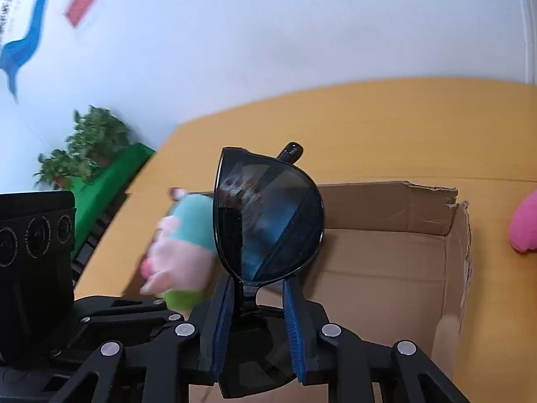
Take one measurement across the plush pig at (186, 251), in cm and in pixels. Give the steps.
True size ≈ 9.7 cm
Endpoints: (153, 239), (213, 262)
Size in pixels = √((213 − 153)² + (262 − 239)²) = 64 px
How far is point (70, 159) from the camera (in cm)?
103.8
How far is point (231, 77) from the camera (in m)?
0.723
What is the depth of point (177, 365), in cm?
6.1
